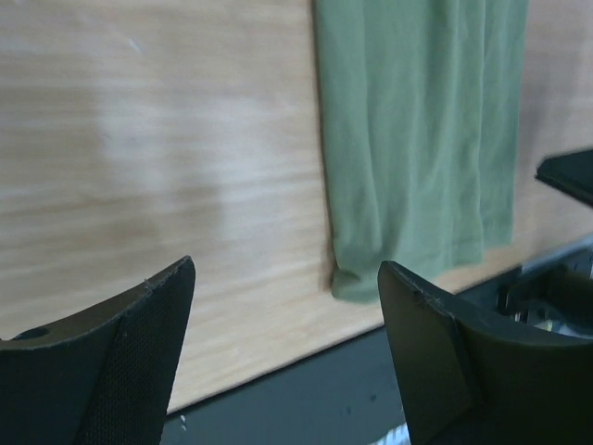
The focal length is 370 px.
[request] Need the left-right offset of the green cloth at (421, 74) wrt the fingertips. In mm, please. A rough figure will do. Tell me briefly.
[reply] That's 93 mm right.
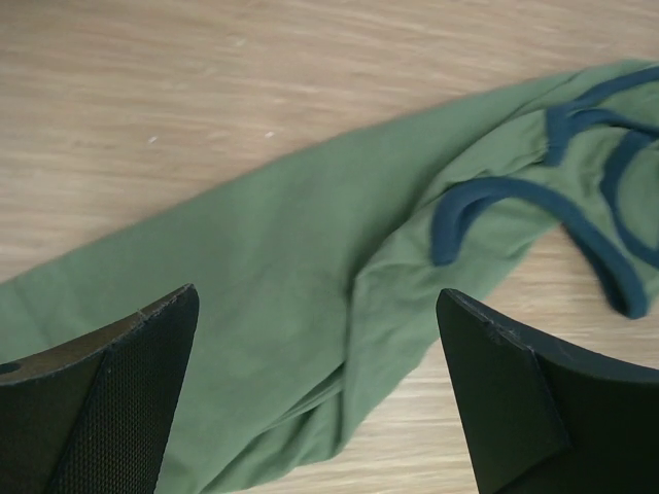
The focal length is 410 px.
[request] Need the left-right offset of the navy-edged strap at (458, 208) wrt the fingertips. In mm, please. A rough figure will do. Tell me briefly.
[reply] That's 94 mm right.
